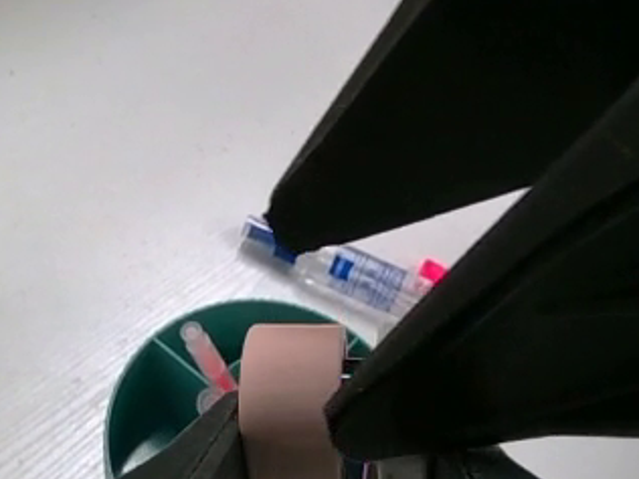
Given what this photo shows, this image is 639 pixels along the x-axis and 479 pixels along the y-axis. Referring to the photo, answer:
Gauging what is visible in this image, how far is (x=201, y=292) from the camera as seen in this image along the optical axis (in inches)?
20.35

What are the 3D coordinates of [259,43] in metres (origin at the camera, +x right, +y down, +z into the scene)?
(-0.047, -0.158, 0.667)

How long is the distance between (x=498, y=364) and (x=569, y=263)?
1.8cm

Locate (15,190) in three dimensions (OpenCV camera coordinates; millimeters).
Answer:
(-196, -30, 531)

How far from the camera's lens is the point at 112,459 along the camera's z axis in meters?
0.361

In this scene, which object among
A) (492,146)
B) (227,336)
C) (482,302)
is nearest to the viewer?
(482,302)

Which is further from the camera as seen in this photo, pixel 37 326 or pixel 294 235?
pixel 37 326

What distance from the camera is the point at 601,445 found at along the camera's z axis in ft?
1.685

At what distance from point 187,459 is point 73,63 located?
550 millimetres

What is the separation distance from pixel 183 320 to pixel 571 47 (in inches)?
11.49

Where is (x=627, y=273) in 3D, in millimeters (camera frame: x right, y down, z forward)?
(35, 4, 87)

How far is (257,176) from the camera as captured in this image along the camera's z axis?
0.583m

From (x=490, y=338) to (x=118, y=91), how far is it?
0.547 meters

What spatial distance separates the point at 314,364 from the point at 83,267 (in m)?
0.413

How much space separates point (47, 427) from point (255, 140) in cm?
26.2

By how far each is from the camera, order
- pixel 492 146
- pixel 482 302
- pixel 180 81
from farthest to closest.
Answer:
pixel 180 81 > pixel 492 146 > pixel 482 302

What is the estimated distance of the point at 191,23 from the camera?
2.174 ft

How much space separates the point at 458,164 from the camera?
0.142 m

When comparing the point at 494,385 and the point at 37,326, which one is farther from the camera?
the point at 37,326

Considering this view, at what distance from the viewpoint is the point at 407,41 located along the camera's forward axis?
0.418 feet

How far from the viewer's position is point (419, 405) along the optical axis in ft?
0.333

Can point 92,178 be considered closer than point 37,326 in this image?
No

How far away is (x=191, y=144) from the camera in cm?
58.8
